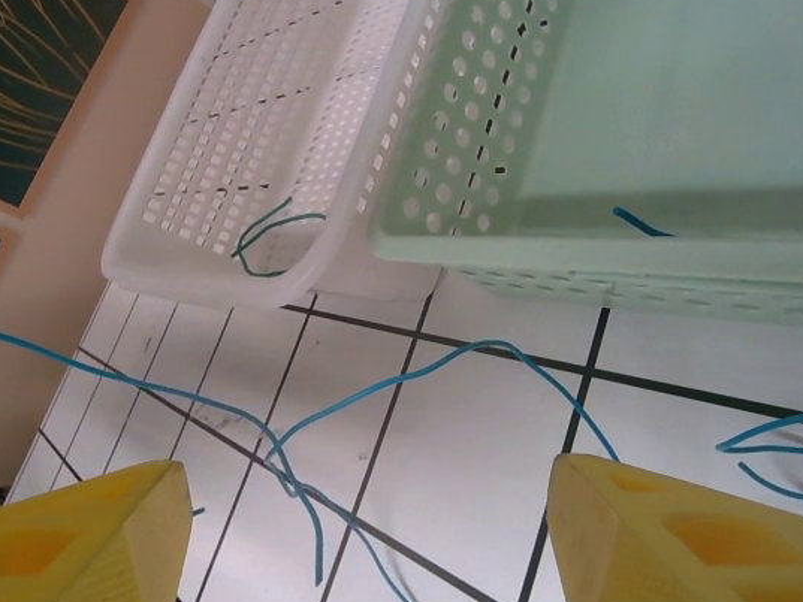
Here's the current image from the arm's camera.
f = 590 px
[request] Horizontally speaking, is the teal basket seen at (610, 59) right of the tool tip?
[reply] Yes
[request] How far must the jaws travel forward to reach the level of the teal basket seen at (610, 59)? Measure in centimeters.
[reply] Around 24.9 cm
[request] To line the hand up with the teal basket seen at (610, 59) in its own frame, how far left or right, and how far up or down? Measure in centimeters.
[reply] 12.8 cm right, then 3.5 cm up
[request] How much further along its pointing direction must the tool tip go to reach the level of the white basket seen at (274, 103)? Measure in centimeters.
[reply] Around 42.9 cm
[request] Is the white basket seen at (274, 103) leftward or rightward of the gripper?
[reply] Left
